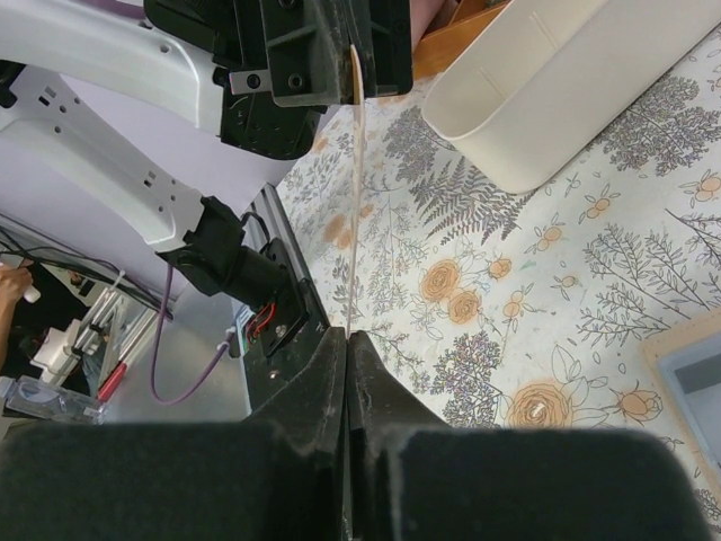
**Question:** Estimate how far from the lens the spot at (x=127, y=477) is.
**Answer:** 0.031 m

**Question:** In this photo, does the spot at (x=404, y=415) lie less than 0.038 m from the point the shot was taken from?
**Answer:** no

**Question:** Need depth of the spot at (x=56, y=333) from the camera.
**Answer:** 1.397 m

